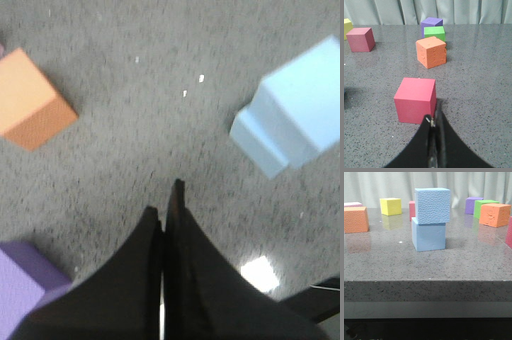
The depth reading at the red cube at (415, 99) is 28 cm.
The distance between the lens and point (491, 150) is 27 cm.
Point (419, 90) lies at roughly 30 cm from the camera.
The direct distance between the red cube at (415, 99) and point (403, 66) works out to 22 cm.
